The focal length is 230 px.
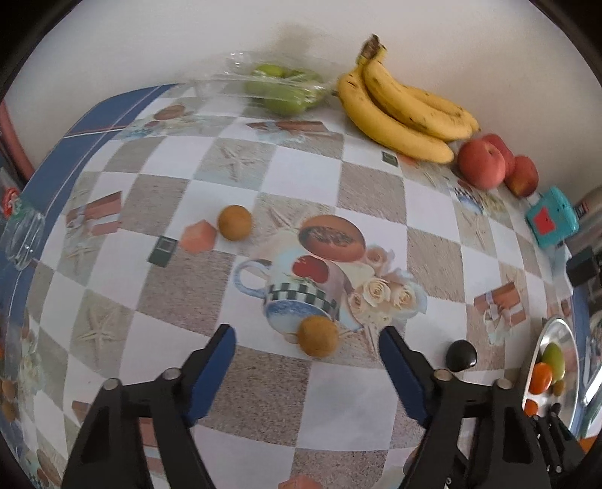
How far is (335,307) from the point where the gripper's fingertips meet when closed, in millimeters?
33

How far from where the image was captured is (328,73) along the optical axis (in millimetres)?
263

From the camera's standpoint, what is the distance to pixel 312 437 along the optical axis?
0.385 feet

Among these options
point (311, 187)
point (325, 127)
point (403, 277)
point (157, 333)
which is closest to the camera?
point (157, 333)

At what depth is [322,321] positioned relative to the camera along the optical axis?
0.432 feet

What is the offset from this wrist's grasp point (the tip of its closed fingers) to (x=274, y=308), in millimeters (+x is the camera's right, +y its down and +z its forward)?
(-20, -6, 19)

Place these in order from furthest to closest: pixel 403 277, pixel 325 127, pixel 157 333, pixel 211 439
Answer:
pixel 325 127, pixel 403 277, pixel 157 333, pixel 211 439

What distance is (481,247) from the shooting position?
0.197 metres

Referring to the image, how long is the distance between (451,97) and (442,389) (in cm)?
41.2

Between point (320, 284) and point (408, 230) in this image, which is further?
point (408, 230)

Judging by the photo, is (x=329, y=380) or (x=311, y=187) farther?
(x=311, y=187)

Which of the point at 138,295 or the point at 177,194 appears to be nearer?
the point at 138,295

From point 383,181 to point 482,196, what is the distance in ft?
0.548

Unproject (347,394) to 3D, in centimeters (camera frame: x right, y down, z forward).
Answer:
(2.8, 8.5, 13.2)

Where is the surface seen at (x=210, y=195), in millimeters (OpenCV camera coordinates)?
(-80, -58, 178)

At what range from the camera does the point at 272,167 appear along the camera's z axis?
197mm

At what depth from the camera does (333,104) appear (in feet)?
0.897

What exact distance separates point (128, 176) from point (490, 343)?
39.2 cm

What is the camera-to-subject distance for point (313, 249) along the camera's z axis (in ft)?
0.560

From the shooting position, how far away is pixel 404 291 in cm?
16.6

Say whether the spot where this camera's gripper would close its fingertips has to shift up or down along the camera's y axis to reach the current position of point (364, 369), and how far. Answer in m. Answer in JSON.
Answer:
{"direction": "down", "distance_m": 0.035}

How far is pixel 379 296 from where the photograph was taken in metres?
0.162

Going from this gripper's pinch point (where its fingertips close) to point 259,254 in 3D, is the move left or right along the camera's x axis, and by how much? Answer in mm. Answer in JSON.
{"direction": "left", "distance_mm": 33}

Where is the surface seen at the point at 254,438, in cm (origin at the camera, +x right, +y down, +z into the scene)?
(-3.2, 10.9, 11.3)

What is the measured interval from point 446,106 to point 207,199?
0.317 meters

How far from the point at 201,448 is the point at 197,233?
0.157m

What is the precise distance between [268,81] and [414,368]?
0.896 ft
